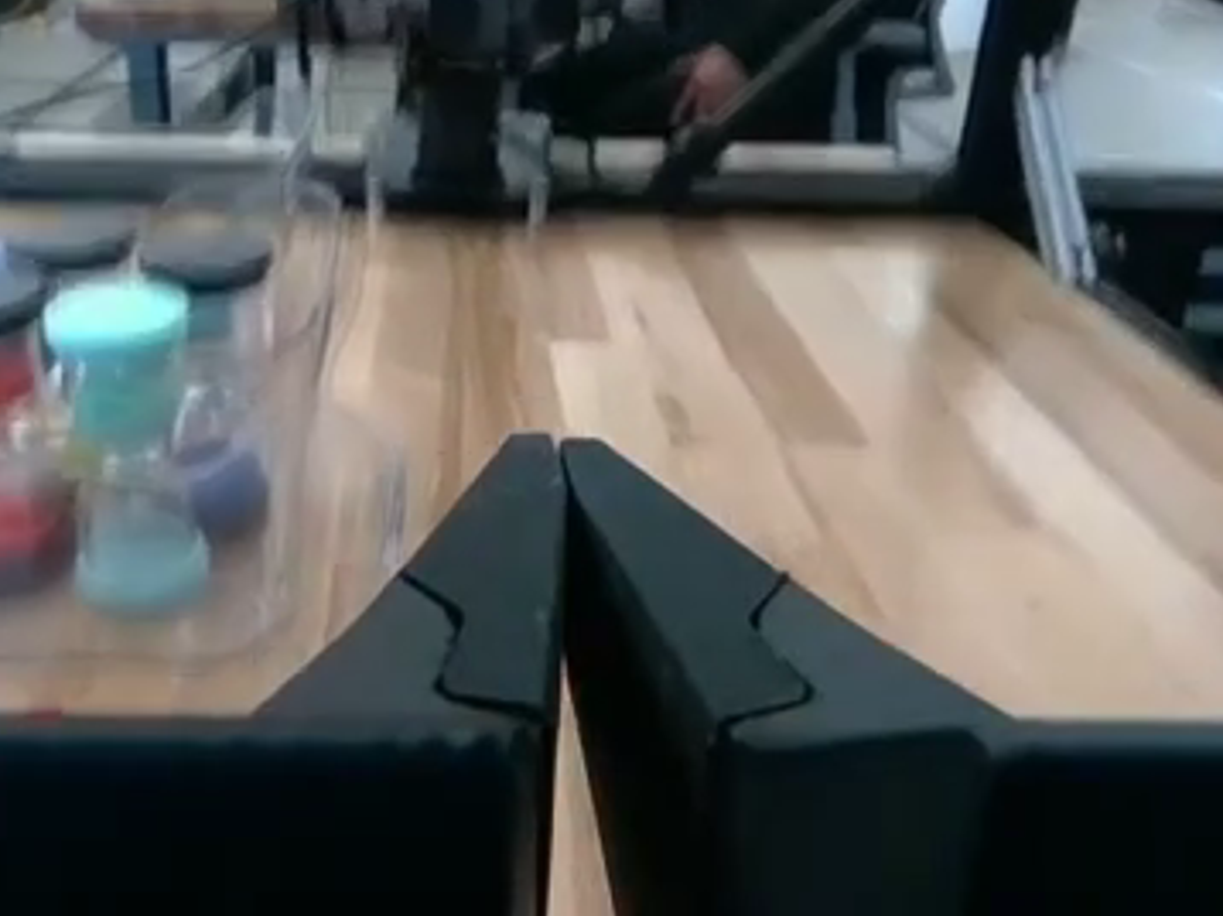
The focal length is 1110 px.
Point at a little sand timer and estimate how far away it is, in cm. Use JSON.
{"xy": [114, 322], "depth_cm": 32.7}
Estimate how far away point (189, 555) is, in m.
0.347
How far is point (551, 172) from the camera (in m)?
0.656
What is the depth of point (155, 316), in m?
0.332
